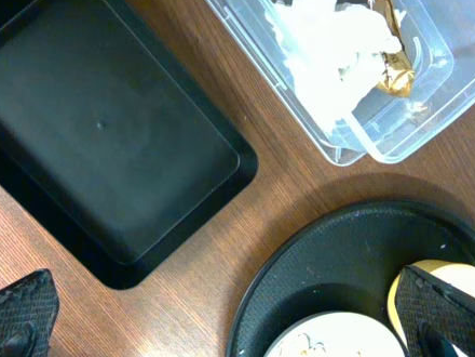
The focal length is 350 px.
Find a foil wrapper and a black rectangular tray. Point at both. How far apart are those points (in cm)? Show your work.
Foil wrapper: at (395, 84), depth ≈ 36.7 cm
Black rectangular tray: at (45, 79), depth ≈ 33.4 cm
Offset across the image ≈ 35.0 cm
Depth offset = 36.7 - 33.4 = 3.3 cm
Straight-line distance = sqrt(offset across the image^2 + depth offset^2) = sqrt(35.0^2 + 3.3^2) = 35.2 cm
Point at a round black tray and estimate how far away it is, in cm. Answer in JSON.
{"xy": [330, 272], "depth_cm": 39.8}
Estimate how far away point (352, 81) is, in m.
0.358
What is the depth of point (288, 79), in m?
0.366
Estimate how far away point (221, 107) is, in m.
0.366
